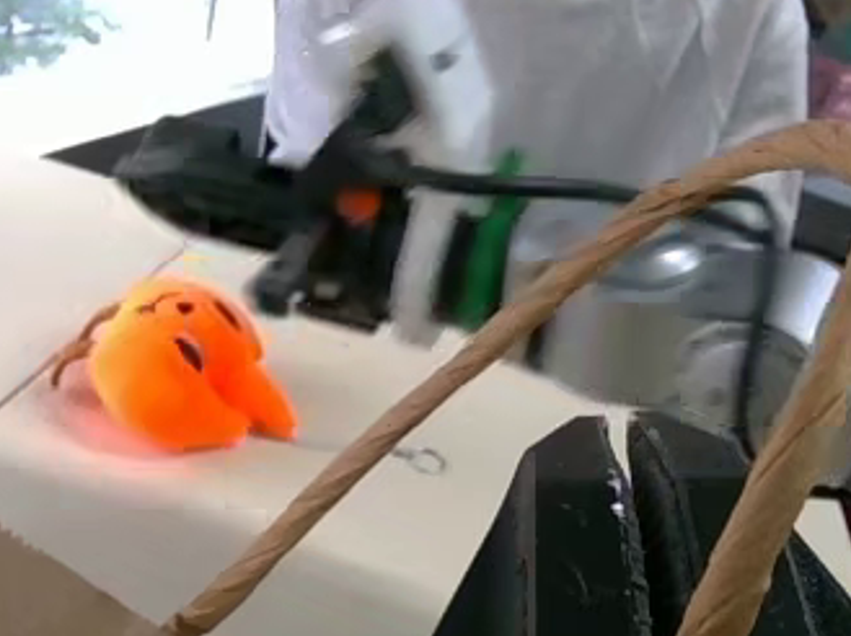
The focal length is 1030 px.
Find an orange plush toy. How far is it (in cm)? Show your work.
Location: (179, 373)
Edges: (99, 315), (293, 433)
Size in pixels = sqrt((293 - 99)**2 + (433 - 315)**2) = 227 px
Physical size ~ 9.8 cm
Depth = focal length * physical size / size in pixels = 1030 * 9.8 / 227 = 44.5 cm
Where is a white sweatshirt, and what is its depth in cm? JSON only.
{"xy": [645, 60], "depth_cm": 84.3}
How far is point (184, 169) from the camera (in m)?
0.35
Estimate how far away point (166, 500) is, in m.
0.41
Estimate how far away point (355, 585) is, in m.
0.40
